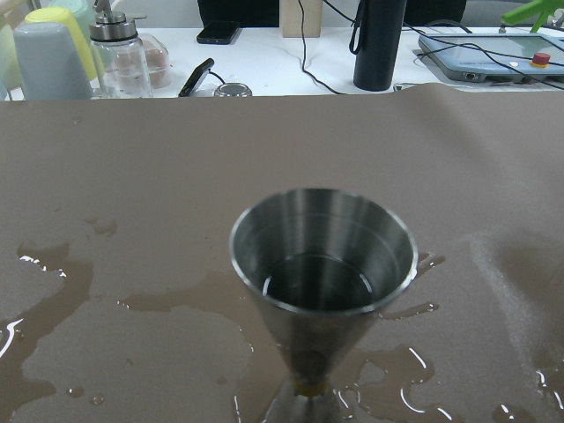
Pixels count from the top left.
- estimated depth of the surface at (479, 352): 21.2 centimetres.
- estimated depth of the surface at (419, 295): 24.1 centimetres.
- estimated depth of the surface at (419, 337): 21.9 centimetres.
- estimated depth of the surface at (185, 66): 82.6 centimetres.
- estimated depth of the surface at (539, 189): 32.8 centimetres.
